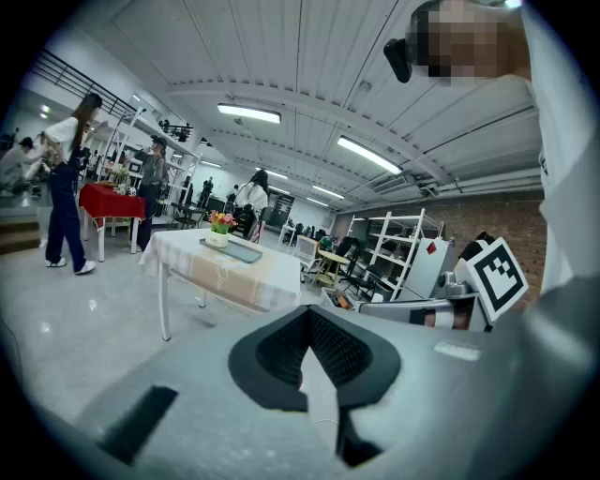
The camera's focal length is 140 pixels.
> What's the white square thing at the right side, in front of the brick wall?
Panel with a black-and-white fiducial marker
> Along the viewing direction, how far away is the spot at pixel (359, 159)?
285 cm
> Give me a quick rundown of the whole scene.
It's a fisheye view of a large indoor workspace with a white ribbed ceiling, strip lights and a brick wall on the right. Several people are standing around tables, and there are shelves, chairs and assorted equipment in the background. A dark gripper is in the foreground, and a person with a blurred face is at the top right.
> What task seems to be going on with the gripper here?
Unclear, gripper isn't visibly holding any object
